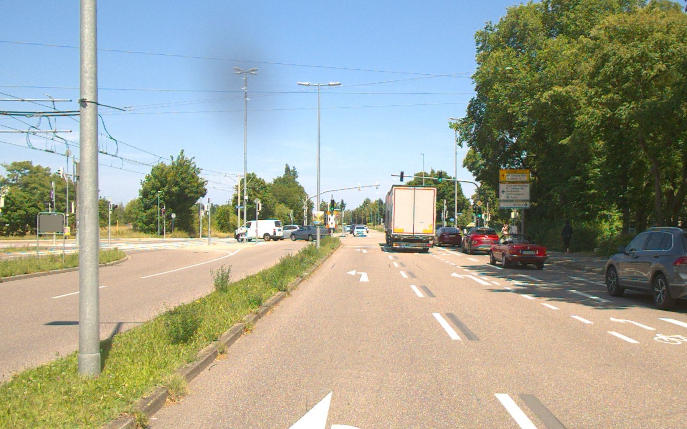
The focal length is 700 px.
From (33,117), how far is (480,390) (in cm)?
2731

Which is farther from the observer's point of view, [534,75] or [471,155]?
[471,155]

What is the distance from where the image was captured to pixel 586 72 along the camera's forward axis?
31.6 m

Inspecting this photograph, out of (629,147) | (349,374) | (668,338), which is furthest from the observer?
(629,147)

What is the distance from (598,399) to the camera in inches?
246

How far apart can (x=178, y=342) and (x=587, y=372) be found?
4.66 meters

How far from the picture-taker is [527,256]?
88.6 ft

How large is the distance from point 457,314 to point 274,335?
3812mm

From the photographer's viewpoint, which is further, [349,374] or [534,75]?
[534,75]

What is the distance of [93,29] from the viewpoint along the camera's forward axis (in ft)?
20.9

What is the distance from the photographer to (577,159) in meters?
42.7

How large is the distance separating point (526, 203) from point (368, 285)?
3557cm

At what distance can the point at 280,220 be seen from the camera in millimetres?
67030

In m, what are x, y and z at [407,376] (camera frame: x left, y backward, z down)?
(-0.65, -7.14, 1.60)

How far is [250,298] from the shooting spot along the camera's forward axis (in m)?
12.1

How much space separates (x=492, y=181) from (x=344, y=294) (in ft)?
147

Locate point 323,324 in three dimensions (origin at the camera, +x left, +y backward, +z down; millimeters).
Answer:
(310, -10824, 1635)

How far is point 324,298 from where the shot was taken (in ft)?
49.2

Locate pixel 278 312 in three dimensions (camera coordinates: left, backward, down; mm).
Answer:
(1139, -12274, 1647)

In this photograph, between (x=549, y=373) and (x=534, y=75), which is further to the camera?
(x=534, y=75)

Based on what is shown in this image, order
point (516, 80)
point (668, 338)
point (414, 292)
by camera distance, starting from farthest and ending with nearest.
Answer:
point (516, 80), point (414, 292), point (668, 338)

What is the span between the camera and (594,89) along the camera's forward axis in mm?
30168

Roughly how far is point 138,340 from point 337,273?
563 inches
